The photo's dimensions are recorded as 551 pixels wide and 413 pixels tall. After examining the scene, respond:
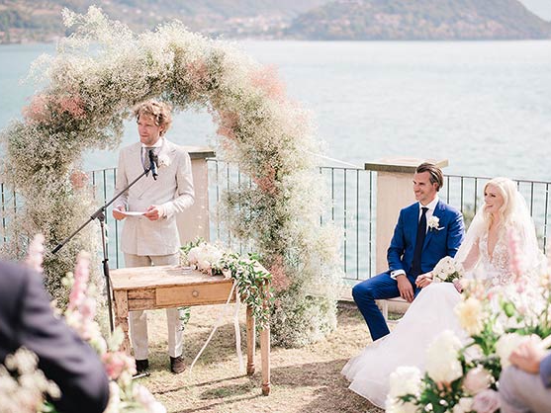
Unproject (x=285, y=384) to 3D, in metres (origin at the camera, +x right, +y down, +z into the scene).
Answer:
(0.07, 1.31, 5.96)

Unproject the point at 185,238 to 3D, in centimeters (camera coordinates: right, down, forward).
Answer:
(-88, 32, 798)

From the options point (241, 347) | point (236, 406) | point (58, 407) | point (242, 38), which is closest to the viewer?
point (58, 407)

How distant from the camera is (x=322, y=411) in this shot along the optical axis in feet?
18.0

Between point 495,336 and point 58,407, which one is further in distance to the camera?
point 495,336

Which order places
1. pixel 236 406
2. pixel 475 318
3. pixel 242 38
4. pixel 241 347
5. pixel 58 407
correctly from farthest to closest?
pixel 242 38 > pixel 241 347 > pixel 236 406 > pixel 475 318 > pixel 58 407

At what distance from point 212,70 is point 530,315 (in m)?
4.04

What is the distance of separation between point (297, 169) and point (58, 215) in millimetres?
1943

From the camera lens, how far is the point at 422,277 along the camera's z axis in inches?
233

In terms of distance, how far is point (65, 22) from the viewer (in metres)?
6.05

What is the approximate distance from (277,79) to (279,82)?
30 millimetres

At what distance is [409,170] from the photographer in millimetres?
7234

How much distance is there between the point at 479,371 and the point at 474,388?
0.06 meters

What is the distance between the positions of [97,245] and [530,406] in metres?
4.49

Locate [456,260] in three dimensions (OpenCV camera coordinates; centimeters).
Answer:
(132, 39, 592)

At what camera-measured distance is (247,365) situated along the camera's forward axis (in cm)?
616

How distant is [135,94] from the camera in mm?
6312

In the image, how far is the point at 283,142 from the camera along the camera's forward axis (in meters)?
6.62

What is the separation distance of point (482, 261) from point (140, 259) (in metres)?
2.54

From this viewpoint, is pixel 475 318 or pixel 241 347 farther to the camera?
pixel 241 347

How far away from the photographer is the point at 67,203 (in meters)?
6.36

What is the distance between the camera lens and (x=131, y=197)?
20.4ft
